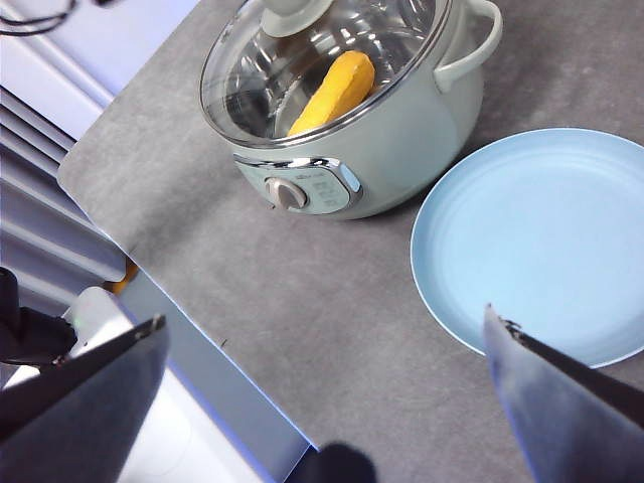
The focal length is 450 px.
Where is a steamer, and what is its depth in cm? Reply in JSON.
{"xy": [382, 141], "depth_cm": 34.9}
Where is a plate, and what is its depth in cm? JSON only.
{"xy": [543, 243], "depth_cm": 35.7}
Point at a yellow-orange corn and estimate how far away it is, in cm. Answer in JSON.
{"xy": [337, 90], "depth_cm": 42.7}
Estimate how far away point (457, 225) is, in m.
0.40
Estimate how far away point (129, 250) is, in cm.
59.0
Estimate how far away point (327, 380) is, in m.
0.39
